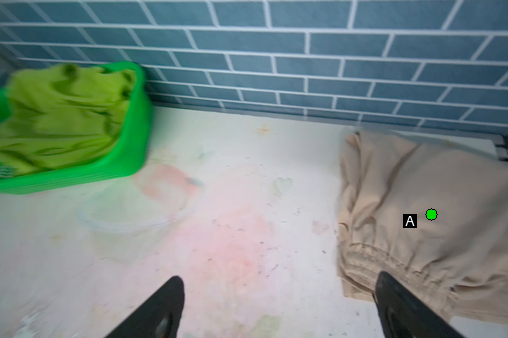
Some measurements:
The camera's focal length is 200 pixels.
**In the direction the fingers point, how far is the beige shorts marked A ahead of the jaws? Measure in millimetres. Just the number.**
167

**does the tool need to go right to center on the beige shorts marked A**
Yes.

